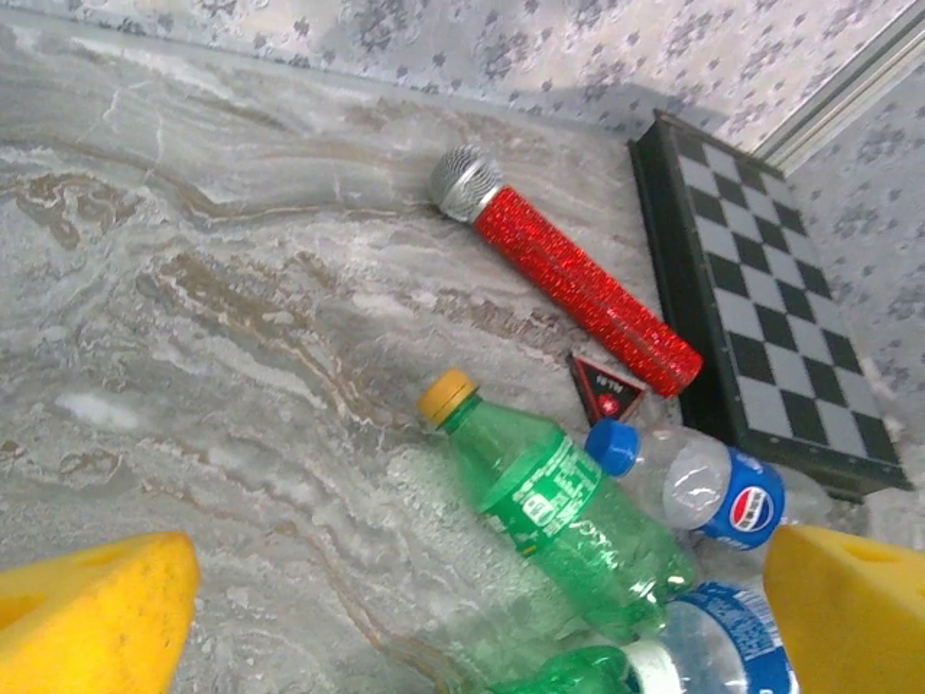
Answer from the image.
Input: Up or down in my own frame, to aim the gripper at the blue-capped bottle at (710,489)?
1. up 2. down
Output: 2.
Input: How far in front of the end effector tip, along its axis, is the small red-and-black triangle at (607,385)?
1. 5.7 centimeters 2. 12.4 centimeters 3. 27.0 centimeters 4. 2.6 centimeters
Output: 3.
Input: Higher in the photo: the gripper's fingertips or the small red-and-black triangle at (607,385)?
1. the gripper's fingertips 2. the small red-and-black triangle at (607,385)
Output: 2.
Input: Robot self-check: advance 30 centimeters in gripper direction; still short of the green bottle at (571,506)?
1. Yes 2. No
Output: 2.
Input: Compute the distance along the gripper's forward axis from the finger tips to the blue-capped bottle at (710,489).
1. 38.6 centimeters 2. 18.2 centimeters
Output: 2.
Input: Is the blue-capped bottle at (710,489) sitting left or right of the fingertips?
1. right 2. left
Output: 1.
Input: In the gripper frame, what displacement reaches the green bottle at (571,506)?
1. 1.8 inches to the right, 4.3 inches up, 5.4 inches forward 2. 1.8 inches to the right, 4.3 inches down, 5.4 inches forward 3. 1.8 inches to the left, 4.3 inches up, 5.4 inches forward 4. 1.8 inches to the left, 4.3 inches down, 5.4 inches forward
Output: 2.
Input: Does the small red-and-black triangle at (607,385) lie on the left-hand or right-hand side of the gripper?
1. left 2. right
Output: 2.
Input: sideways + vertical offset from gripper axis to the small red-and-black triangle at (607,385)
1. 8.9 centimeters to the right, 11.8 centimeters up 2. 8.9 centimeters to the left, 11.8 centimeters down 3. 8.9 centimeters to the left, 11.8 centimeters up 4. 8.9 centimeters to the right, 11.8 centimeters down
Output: 4.
